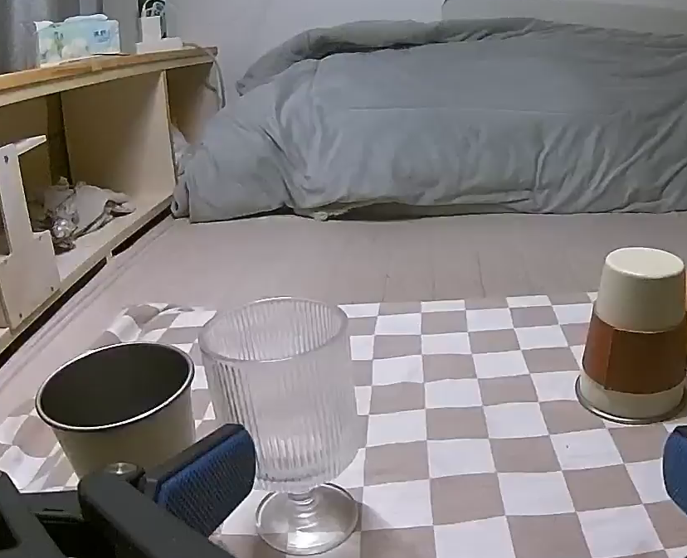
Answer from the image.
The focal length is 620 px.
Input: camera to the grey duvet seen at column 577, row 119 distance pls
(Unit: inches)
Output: Approx. 42.6 in
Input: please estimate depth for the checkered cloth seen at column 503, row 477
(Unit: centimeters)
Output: Approx. 34.3 cm
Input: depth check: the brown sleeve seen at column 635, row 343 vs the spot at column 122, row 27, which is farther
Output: The spot at column 122, row 27
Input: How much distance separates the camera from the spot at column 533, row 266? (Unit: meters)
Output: Approx. 0.854 m
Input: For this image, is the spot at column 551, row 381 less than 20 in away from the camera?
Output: Yep
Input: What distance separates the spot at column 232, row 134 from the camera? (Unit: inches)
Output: Approx. 43.6 in
